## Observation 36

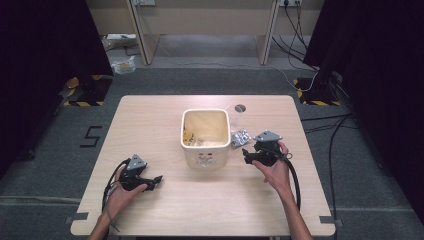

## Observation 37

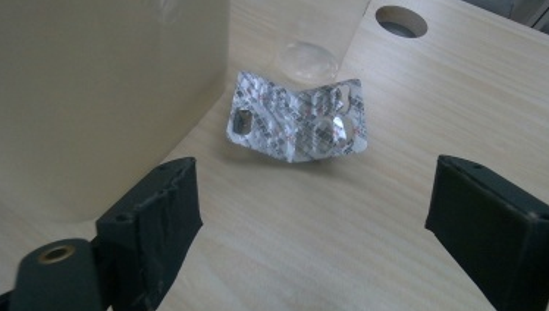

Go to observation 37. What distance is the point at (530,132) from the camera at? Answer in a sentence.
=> The depth of the point at (530,132) is 231mm.
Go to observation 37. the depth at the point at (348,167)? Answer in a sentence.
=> The picture puts the point at (348,167) at a depth of 198mm.
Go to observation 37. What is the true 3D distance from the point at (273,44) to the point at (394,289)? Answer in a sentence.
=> A string stretched from the point at (273,44) to the point at (394,289) would measure 193mm.
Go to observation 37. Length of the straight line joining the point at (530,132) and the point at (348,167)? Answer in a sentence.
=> The distance separating the point at (530,132) and the point at (348,167) is roughly 152mm.
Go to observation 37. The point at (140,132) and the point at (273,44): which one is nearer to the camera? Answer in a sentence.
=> Of the point at (140,132) and the point at (273,44), the shallower in depth is the point at (140,132).
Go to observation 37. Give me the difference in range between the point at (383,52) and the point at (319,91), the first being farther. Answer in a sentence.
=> The difference in camera distance, the point at (383,52) minus the point at (319,91), is 50mm.
